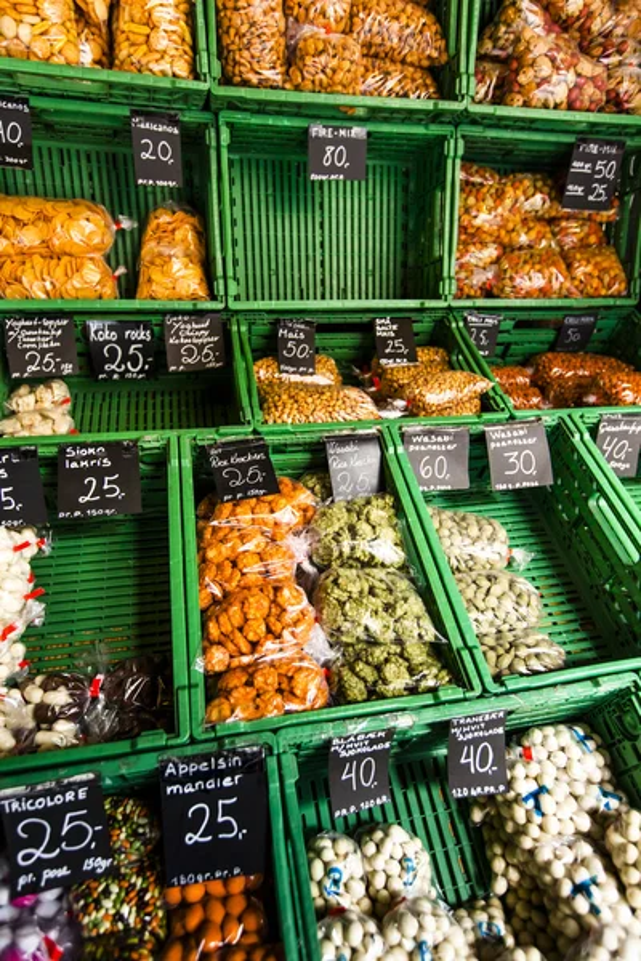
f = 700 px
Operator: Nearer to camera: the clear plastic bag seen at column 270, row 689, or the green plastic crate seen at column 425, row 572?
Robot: clear plastic bag
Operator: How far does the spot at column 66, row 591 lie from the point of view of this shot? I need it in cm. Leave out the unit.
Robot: 113.8
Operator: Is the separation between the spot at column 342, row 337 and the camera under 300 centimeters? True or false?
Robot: true
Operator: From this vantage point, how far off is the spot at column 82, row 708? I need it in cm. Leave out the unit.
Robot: 97.5
